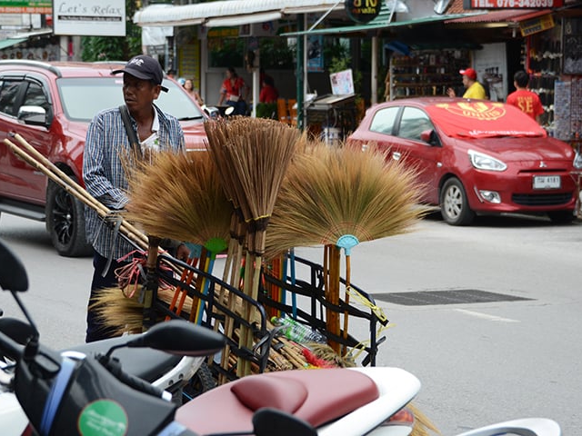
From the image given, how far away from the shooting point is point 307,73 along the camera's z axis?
2489 cm

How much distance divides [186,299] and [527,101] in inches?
467

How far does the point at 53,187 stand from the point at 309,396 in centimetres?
835

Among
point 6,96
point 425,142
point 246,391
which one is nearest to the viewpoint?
point 246,391

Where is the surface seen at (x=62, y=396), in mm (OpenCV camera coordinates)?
(-440, 344, 2065)

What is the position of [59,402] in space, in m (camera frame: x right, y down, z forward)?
(-0.44, 0.36, 2.07)

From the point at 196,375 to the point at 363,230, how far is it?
34.6 inches

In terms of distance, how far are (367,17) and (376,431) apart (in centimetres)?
1645

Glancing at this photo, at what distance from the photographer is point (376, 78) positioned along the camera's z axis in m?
21.1

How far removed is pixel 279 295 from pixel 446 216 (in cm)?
965

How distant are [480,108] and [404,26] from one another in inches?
235

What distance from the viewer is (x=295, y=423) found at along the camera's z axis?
6.93 ft

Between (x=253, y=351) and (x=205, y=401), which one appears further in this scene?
(x=253, y=351)

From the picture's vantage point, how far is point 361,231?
14.1ft

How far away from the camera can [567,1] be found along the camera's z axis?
1648 cm

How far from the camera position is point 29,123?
10.8 metres

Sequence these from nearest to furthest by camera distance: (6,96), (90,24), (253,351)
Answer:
(253,351), (6,96), (90,24)

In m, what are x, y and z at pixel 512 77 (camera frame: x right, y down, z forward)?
(4.01, -2.55, 19.53)

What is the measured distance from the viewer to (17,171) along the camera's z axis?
37.6 feet

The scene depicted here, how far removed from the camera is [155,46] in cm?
2855

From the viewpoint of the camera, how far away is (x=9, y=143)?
4605mm

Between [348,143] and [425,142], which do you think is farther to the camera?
[425,142]

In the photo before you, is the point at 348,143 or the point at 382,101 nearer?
the point at 348,143
